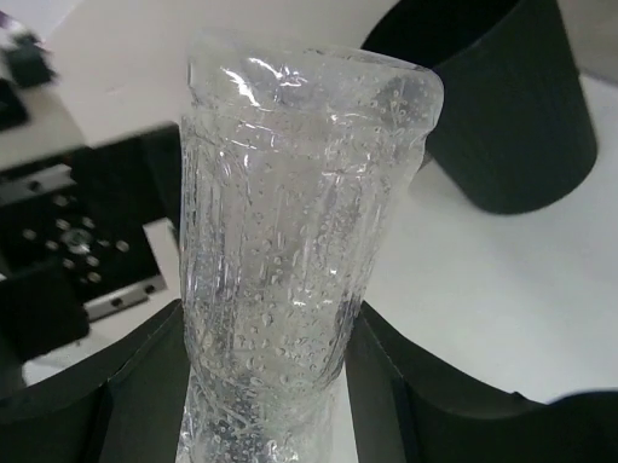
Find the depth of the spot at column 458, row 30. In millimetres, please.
about 673 millimetres

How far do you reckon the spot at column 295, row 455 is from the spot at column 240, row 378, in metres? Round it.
about 0.03 metres

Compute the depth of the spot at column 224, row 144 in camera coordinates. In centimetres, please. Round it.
about 10 centimetres

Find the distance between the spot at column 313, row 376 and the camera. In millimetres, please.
about 123 millimetres

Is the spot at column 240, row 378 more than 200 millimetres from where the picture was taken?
no

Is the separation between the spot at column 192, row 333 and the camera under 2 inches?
no

